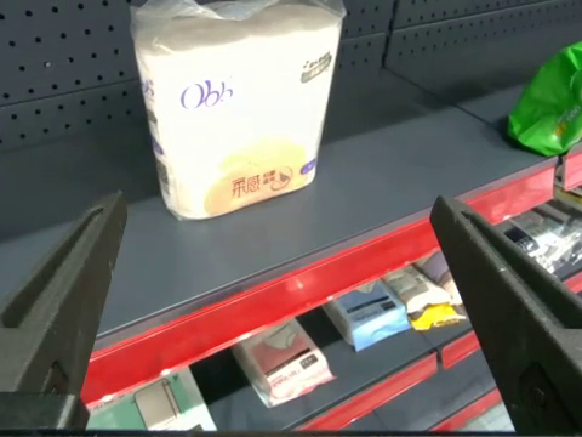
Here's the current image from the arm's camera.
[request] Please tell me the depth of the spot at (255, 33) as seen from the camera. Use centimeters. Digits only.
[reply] 29.2
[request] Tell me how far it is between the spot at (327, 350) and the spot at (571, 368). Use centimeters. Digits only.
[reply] 69.5
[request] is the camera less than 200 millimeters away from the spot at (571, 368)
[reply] yep
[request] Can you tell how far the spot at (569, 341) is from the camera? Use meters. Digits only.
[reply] 0.081
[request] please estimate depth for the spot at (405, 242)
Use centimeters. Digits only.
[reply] 39.3
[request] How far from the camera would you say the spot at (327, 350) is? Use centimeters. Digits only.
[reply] 73.7
